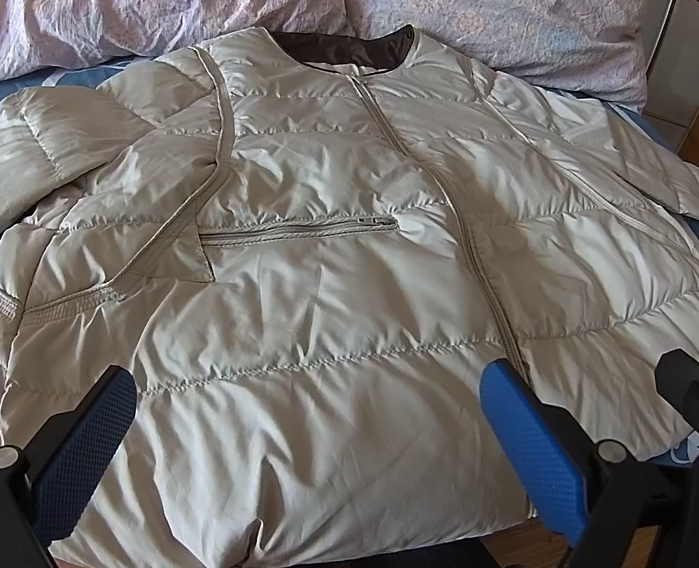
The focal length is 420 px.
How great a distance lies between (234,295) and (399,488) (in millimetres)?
123

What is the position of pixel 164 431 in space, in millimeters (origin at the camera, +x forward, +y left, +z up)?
(157, 76, -64)

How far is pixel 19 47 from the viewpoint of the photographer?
0.359m

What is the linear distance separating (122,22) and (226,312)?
1.474 feet

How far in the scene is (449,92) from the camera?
42.5 cm

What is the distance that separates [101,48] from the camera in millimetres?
402

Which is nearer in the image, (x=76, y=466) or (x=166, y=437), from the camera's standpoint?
(x=76, y=466)

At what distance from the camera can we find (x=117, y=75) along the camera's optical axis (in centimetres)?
35.9

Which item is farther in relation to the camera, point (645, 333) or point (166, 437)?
point (645, 333)

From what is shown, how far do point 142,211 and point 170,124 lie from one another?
4.83 inches

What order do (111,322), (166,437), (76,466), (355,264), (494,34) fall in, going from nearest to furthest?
1. (76,466)
2. (166,437)
3. (111,322)
4. (355,264)
5. (494,34)

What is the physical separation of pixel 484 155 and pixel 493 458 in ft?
0.805

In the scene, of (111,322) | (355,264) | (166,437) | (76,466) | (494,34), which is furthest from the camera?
(494,34)

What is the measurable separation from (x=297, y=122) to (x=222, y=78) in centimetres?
13.8

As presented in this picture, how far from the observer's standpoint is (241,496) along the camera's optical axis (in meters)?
0.137

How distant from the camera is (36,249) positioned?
193 millimetres

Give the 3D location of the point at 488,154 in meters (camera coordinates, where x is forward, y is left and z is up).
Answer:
(0.322, -0.117, 0.105)

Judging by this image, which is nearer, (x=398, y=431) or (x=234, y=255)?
(x=398, y=431)

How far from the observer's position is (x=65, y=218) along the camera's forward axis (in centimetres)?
21.8

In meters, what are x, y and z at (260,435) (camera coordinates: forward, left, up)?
(0.154, 0.034, -0.060)

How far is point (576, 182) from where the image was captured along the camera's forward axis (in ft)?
1.051

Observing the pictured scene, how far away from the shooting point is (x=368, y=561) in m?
0.349

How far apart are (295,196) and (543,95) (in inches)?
16.11
